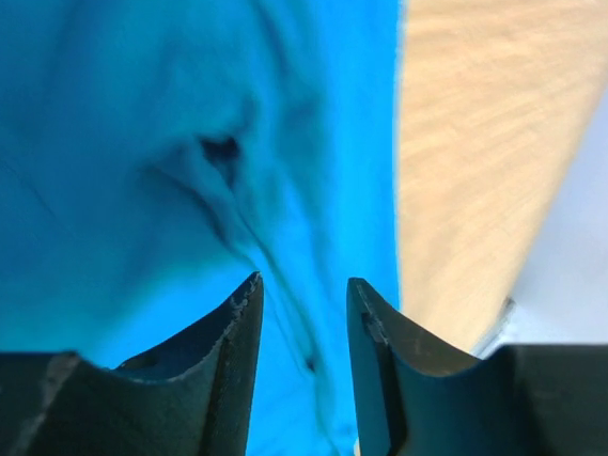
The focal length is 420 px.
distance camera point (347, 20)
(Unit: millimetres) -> 145 mm
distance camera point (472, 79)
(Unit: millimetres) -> 241 mm
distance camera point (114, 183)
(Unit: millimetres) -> 112 mm
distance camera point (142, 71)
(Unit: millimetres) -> 101 mm
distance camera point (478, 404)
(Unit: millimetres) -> 43 mm
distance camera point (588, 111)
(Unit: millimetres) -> 451 mm
